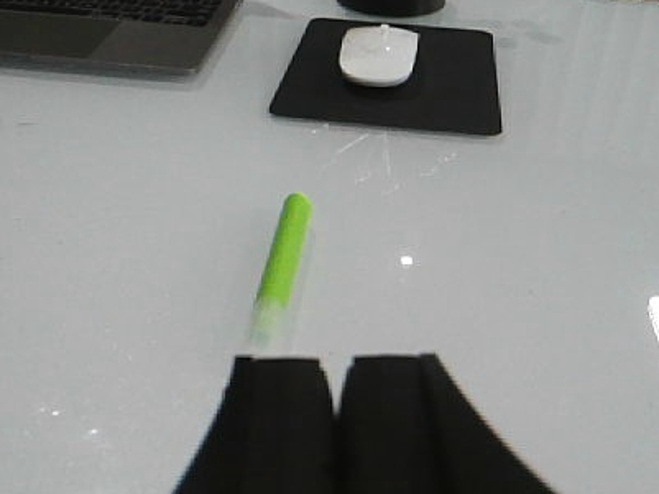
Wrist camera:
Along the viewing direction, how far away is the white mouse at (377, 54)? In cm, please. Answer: Somewhere near 60.5 centimetres.
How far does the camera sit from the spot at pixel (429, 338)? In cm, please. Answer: 38.0 centimetres or so.
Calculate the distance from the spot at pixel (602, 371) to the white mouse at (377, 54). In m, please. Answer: About 0.322 metres, straight-line.
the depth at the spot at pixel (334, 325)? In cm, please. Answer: That's 38.5 centimetres.
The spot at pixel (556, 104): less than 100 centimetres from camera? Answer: Yes.
